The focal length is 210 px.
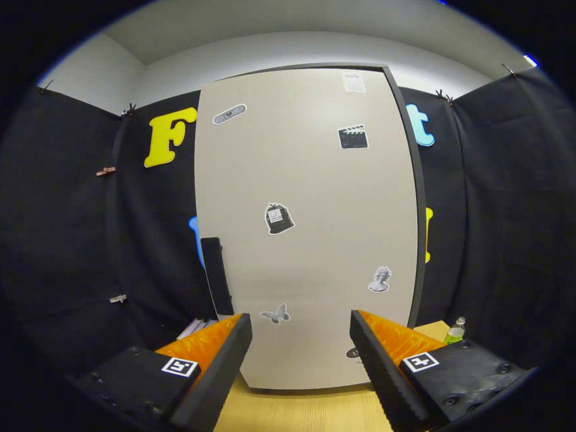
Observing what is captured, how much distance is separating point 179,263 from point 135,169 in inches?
20.59

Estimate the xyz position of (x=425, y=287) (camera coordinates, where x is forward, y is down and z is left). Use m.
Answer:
(0.715, 0.359, -0.592)

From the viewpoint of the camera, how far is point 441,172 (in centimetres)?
67.0

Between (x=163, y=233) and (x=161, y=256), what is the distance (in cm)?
10.3

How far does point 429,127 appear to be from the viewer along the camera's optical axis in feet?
2.135

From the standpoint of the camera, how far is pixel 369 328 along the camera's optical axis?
0.107m

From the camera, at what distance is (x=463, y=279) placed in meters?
0.657

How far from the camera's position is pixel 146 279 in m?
0.711

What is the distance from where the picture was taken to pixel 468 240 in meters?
0.650

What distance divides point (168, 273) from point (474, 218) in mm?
1314

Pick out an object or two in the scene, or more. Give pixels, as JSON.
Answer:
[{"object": "dark bag-shaped sticker", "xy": [278, 217]}, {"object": "pale bust sticker", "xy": [379, 280]}, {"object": "shoe cabinet", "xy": [307, 230]}, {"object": "clapperboard sticker", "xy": [353, 136]}, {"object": "light wooden desk", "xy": [294, 418]}, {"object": "dark vertical handle", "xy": [216, 276]}]

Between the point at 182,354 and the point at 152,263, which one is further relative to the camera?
the point at 152,263

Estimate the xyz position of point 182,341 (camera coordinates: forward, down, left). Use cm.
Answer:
(9.0, 8.4, 6.4)

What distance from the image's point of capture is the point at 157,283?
72.1 centimetres

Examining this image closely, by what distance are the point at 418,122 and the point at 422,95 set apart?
197 mm

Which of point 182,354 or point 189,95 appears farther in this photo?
point 189,95

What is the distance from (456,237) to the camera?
680 millimetres
